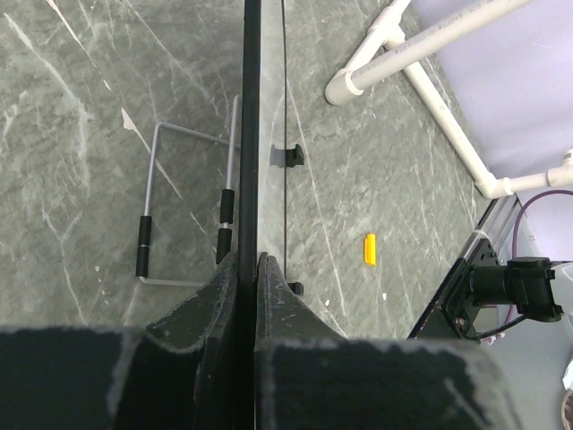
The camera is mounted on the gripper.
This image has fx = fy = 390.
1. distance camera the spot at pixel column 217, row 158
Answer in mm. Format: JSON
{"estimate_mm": 407}
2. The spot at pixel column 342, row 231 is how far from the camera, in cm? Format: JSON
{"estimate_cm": 50.4}
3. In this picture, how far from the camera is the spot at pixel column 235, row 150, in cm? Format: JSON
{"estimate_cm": 42.3}
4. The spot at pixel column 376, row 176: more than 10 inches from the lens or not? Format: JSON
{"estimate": true}
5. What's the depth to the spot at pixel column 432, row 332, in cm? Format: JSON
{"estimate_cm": 58.1}
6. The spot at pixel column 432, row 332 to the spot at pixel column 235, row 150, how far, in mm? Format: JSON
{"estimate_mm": 400}
